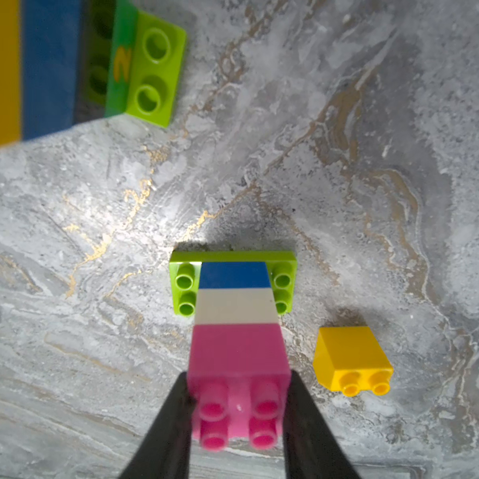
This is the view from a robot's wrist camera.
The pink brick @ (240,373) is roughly 2.9 centimeters across.
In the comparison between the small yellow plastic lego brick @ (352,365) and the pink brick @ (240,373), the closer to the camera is the pink brick.
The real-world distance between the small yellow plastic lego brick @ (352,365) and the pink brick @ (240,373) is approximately 8.9 centimeters.
